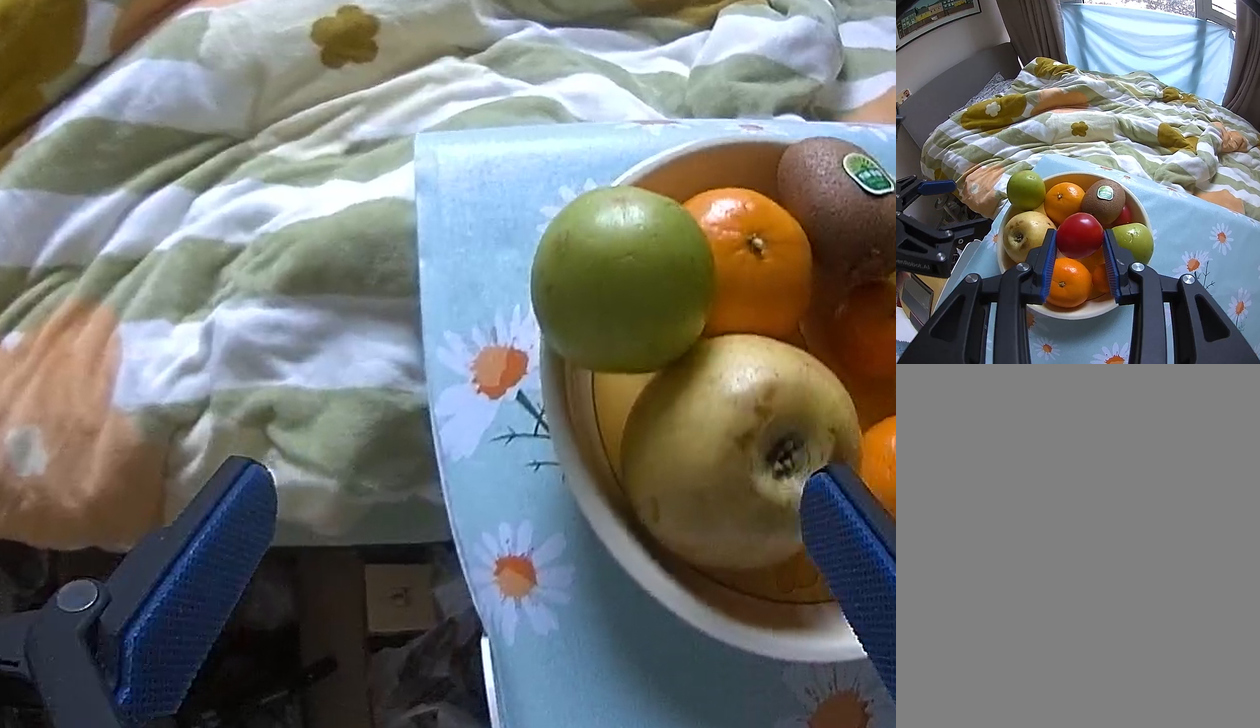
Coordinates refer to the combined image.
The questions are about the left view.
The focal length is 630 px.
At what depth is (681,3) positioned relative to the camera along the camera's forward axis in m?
0.54

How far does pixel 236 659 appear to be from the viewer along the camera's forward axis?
0.63 metres

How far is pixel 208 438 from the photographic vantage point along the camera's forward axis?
421 mm

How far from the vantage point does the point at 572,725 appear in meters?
0.17

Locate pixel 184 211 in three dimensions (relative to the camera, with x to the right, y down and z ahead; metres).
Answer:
(-0.231, -0.123, 0.494)

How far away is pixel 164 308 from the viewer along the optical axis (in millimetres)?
454

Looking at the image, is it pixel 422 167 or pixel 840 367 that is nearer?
pixel 840 367

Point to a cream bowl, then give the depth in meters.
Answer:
(759, 635), 0.149 meters

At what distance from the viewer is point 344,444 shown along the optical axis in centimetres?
39.2

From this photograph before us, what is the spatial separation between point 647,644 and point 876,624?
0.12 metres

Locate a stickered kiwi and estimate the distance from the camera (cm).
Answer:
(846, 208), 17.3 cm

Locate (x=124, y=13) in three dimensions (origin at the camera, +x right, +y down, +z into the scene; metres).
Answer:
(-0.350, -0.340, 0.510)

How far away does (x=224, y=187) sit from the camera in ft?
1.64

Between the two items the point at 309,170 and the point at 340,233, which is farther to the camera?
the point at 309,170

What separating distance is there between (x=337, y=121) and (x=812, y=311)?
0.45 metres

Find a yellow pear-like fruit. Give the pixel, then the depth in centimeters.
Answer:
(734,453), 14.2 centimeters

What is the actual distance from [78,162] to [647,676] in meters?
0.57

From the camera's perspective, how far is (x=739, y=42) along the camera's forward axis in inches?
18.12

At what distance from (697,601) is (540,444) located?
0.258 ft

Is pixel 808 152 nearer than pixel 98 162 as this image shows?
Yes

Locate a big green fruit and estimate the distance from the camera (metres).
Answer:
[623, 280], 0.152 metres
